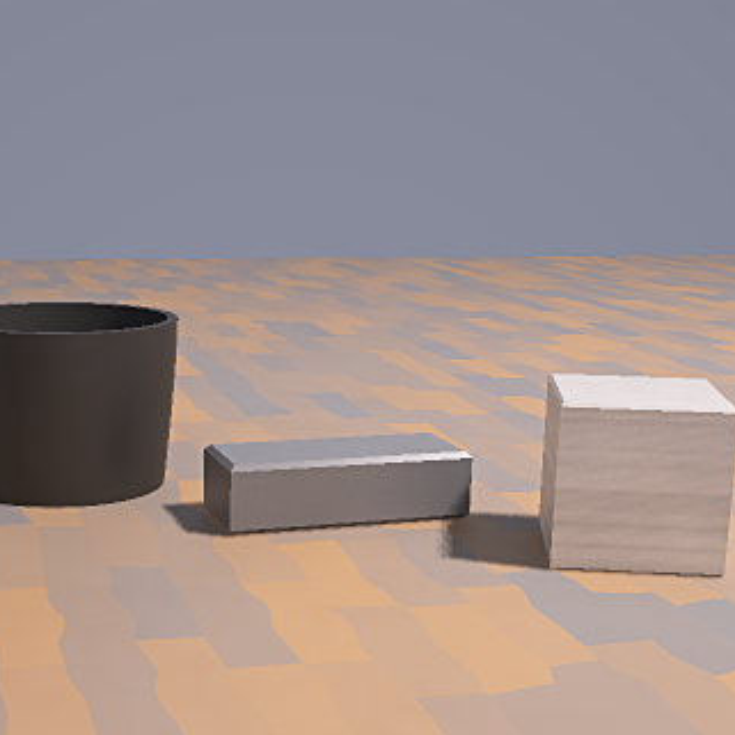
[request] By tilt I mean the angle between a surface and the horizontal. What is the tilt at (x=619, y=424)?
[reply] 90 degrees
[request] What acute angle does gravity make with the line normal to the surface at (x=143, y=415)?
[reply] 84 degrees
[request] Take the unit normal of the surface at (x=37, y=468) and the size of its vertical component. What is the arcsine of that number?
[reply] 6 degrees
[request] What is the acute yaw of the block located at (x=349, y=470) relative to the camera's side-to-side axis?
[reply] 21 degrees
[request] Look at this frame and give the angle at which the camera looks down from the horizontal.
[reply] 10 degrees
